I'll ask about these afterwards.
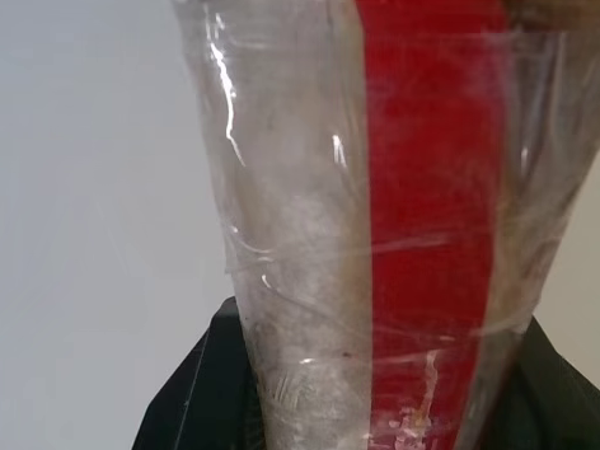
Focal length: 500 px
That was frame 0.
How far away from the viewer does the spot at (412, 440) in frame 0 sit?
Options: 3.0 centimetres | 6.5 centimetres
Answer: 6.5 centimetres
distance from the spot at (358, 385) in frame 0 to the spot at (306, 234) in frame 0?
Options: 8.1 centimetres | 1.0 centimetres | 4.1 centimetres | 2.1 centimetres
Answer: 2.1 centimetres
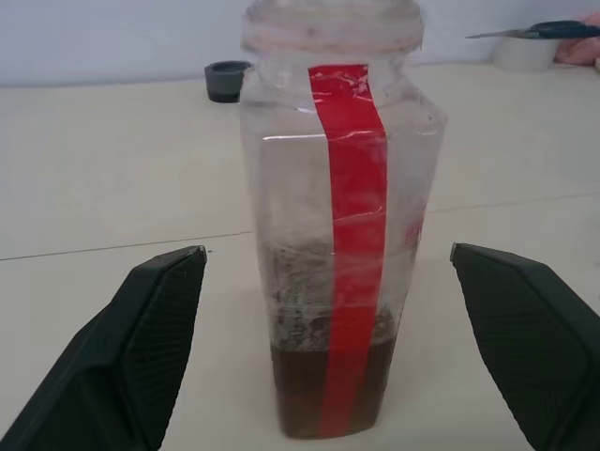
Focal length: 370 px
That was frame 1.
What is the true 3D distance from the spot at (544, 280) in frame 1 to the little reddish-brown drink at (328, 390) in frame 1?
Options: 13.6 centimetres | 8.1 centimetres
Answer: 8.1 centimetres
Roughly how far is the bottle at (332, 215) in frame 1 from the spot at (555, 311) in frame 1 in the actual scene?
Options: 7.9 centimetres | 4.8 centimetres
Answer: 4.8 centimetres
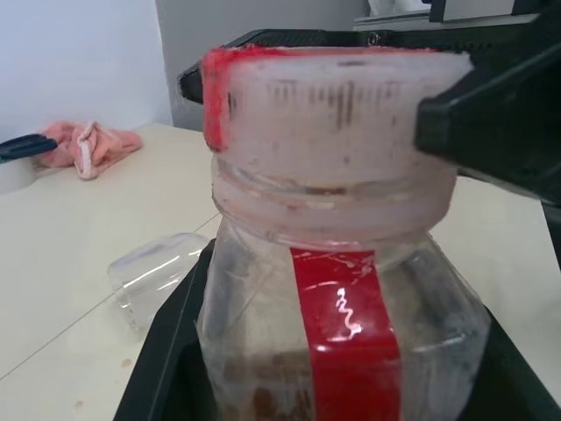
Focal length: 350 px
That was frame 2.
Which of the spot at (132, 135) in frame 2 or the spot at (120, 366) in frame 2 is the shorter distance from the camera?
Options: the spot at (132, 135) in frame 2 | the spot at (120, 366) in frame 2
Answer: the spot at (120, 366) in frame 2
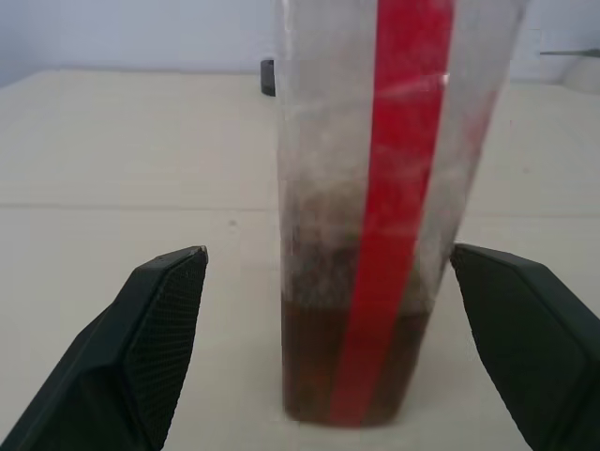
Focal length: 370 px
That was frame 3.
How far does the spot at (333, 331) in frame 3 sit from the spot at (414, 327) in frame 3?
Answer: 2.3 centimetres
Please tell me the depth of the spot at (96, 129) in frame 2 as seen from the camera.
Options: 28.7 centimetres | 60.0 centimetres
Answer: 60.0 centimetres
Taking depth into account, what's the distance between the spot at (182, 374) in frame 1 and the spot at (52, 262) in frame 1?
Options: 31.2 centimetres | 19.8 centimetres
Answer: 19.8 centimetres
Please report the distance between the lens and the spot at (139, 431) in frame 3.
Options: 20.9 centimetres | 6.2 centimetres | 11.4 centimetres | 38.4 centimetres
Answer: 6.2 centimetres
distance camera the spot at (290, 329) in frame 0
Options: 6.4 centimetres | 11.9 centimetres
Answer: 6.4 centimetres
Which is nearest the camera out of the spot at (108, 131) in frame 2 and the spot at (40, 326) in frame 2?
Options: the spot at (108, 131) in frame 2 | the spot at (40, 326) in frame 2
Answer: the spot at (40, 326) in frame 2
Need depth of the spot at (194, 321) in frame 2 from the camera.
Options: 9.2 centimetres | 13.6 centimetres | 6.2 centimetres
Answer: 6.2 centimetres
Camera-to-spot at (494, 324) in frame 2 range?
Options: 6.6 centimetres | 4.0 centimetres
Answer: 6.6 centimetres
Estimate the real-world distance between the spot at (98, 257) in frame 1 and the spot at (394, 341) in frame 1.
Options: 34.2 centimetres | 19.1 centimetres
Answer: 19.1 centimetres
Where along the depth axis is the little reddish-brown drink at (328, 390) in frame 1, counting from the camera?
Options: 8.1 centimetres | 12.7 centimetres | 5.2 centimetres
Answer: 12.7 centimetres
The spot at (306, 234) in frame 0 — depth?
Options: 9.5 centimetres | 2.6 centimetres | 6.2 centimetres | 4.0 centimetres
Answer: 6.2 centimetres
